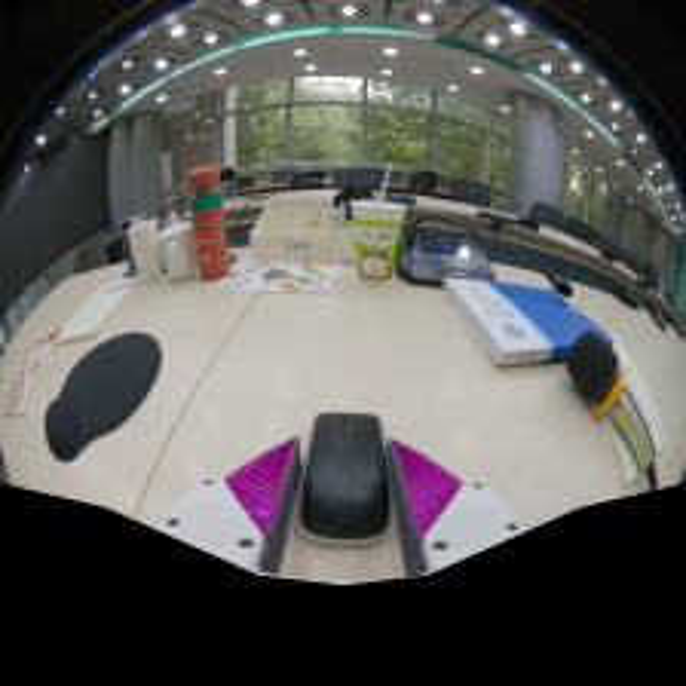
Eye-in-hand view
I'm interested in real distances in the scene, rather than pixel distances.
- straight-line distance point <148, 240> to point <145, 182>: 4976 mm
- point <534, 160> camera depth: 2299 mm
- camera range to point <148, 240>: 423 mm
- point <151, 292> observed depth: 441 mm
